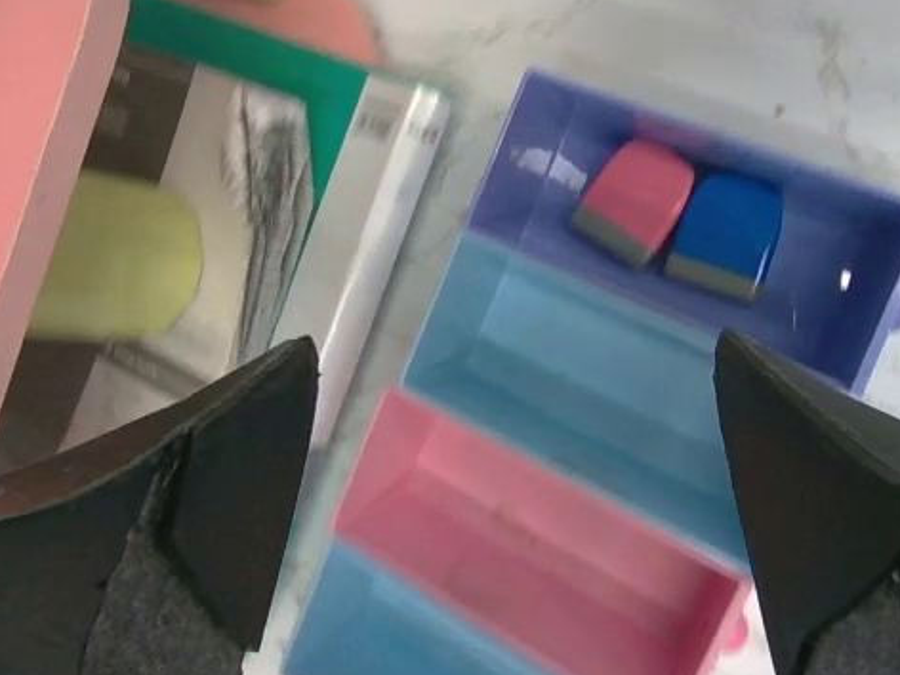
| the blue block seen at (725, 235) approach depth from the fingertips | 137 mm |
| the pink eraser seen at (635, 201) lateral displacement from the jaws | right 54 mm |
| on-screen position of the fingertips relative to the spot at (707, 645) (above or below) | above |
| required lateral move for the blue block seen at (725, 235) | right |
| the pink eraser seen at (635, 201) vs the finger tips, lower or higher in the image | higher |
